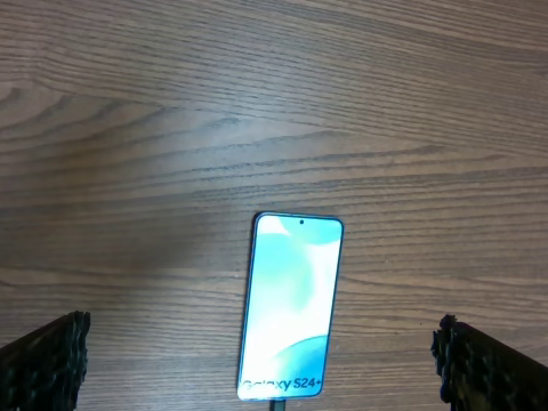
Which object has the greater depth, point 234,219 or point 394,383? Answer in JSON.
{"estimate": "point 394,383"}
What's the 3D distance point 405,393 to point 394,383? [centimeters] Answer in JSON.
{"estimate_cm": 1.9}
Would you say point 156,303 is behind point 405,393, depth-wise, from the camera's view? Answer in JSON.
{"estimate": false}
For this image, determine the depth of point 376,69. [centimeters] Answer in JSON.
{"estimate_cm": 30.6}
Depth reading at point 336,337? [centimeters] Answer in JSON.
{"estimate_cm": 33.0}
